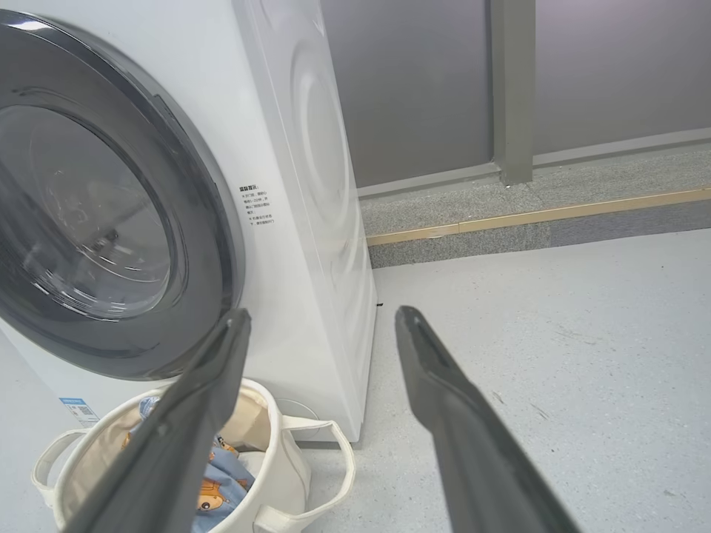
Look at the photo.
closer to viewer the yellow strip @ 591,211 vs the basket @ 296,474	the basket
the surface at 661,369 vs the surface at 181,55 nearer camera	the surface at 181,55
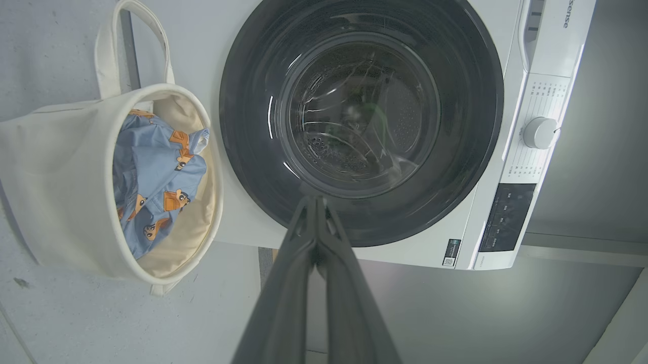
closer to viewer the clothes @ 156,177 vs the door @ 243,116	the clothes
the surface at 133,30 vs the surface at 524,57 nearer camera	the surface at 524,57
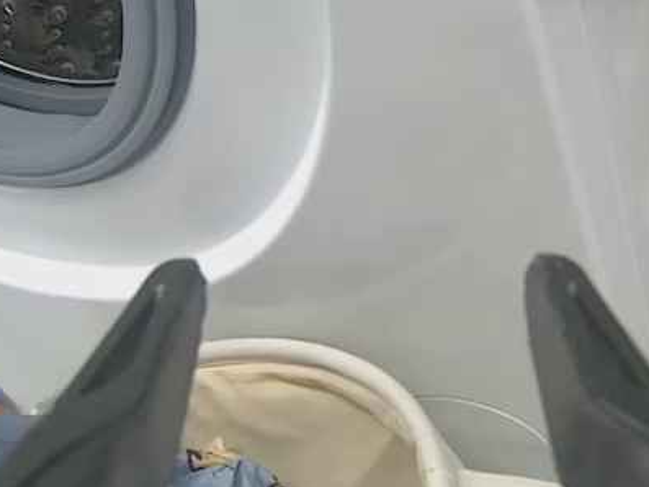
closer to viewer the surface at 247,268 vs the surface at 422,437	the surface at 422,437
the surface at 460,159 vs the surface at 216,149 nearer camera	the surface at 460,159
